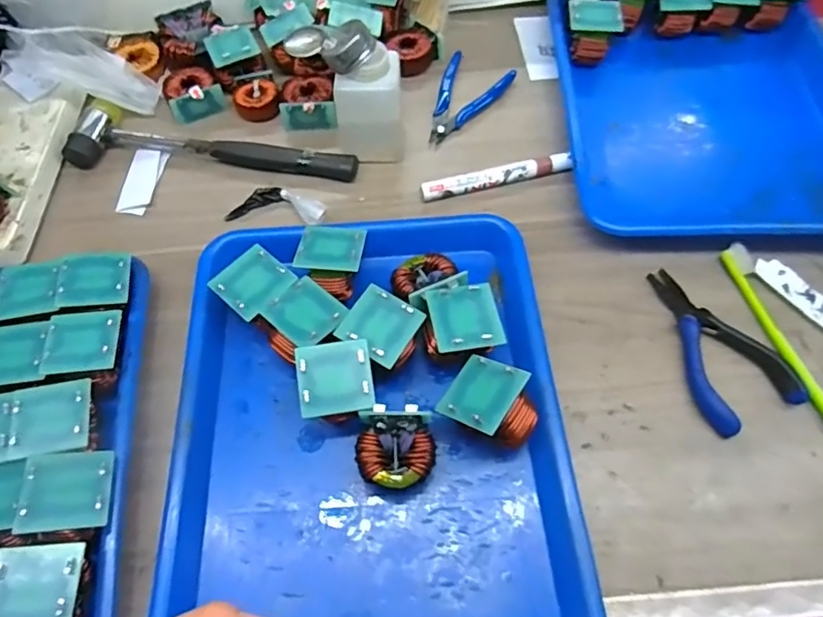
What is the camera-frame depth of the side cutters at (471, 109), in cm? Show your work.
Opposite edges: (460, 51), (430, 143)
Real size across the view ≈ 9.3 cm
Size in the image = √((460 - 430)² + (143 - 51)²) = 97 px
Focal length ≈ 560 px
Depth = focal length × real size / size in the image = 560 × 9.3 / 97 = 53.7 cm
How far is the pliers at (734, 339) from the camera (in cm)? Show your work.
Opposite edges: (648, 274), (737, 435)
Real size across the view ≈ 13.0 cm
Size in the image = √((737 - 648)² + (435 - 274)²) = 184 px
Depth = focal length × real size / size in the image = 560 × 13.0 / 184 = 39.6 cm
